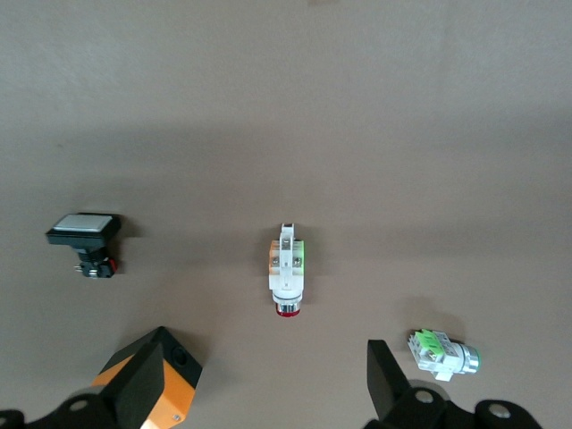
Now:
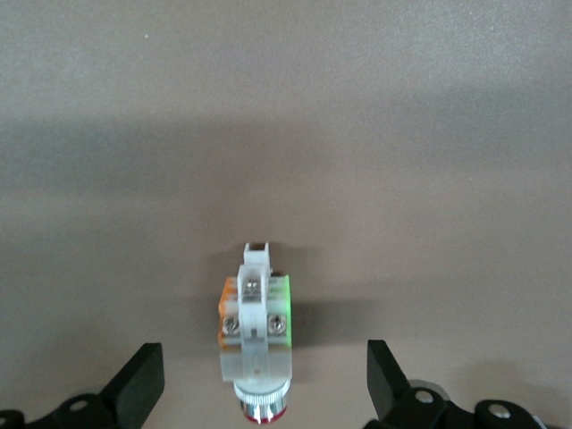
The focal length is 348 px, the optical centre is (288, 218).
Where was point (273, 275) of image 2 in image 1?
[295, 240]
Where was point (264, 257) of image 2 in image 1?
[291, 230]
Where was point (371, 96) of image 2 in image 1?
[347, 153]
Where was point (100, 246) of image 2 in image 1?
[208, 221]
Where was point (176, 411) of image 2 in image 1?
[237, 317]
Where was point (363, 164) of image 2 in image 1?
[343, 185]
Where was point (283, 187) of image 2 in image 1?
[303, 195]
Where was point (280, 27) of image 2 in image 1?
[305, 121]
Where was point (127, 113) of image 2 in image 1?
[229, 157]
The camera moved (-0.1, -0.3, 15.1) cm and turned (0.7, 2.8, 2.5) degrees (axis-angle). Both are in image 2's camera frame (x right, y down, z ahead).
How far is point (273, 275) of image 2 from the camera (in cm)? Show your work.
Same point in image 1: (295, 240)
Lens distortion: small
With the camera's turn undone = (295, 240) rotated by (-0.7, -2.8, -2.5) degrees = (279, 244)
Shift in y = 244 - 275 = -31 px
Pixels from centre = 244 - 218 = 26 px
Depth = (focal length * move down - pixels from centre * move ahead) / shift = (348 * (-0.3) - 26 * 15.1) / (-31) = (-104.4 - 392.6) / (-31) = -497 / (-31) = 16.0 cm
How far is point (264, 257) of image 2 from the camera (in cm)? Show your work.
Same point in image 1: (291, 230)
Lens distortion: small
With the camera's turn undone = (291, 230) rotated by (-0.7, -2.8, -2.5) degrees = (275, 234)
Shift in y = 234 - 257 = -23 px
Pixels from centre = 234 - 218 = 16 px
Depth = (focal length * move down - pixels from centre * move ahead) / shift = (348 * (-0.3) - 16 * 15.1) / (-23) = (-104.4 - 241.6) / (-23) = -346 / (-23) = 15.0 cm
